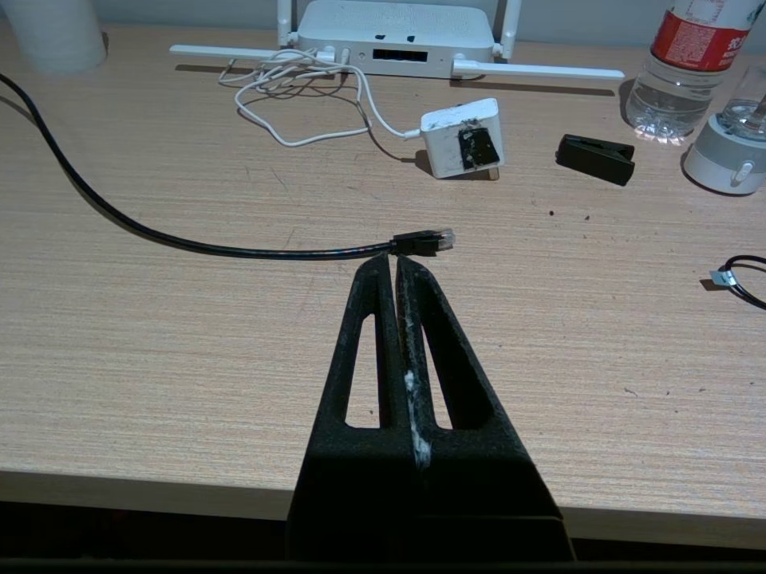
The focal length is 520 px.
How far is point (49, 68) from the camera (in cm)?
57.7
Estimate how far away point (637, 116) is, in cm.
52.9
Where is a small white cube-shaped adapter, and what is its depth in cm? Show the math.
Location: (462, 134)
Endpoints: (426, 145), (500, 131)
Span in pixels = √((500 − 426)² + (145 − 131)²) = 75 px
Physical span ≈ 6.0 cm
Depth = focal length × physical span ÷ span in pixels = 520 × 6.0 ÷ 75 = 41.6 cm
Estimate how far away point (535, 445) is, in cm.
27.3
